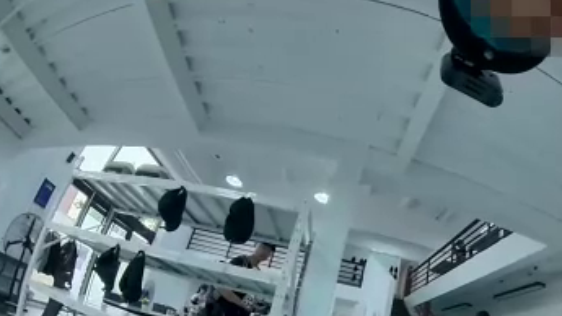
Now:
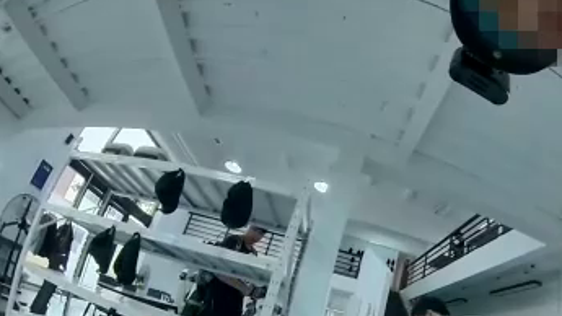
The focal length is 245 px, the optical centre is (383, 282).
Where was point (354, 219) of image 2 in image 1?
[355, 228]
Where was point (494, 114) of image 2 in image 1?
[489, 118]
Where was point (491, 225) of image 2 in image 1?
[491, 229]
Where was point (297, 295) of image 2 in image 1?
[301, 307]
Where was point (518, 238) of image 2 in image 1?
[520, 241]
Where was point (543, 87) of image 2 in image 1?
[536, 88]
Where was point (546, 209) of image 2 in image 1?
[546, 210]
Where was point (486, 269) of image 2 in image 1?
[489, 273]
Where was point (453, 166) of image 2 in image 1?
[451, 173]
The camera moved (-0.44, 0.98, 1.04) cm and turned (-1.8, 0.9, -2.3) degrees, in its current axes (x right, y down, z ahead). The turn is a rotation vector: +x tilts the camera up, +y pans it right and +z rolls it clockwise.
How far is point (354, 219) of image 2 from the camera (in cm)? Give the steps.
Match in image 1: (355, 228)
Lens distortion: small
Without the rotation = (355, 228) rotated by (1.8, -0.9, 2.3) degrees = (353, 219)
Shift in x = 353 - 354 = -1 px, too small to triangulate
Depth by eye ≈ 653.7 cm
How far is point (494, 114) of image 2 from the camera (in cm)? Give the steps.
Match in image 1: (489, 118)
Lens distortion: too large to triangulate
Depth by eye ≈ 152.6 cm
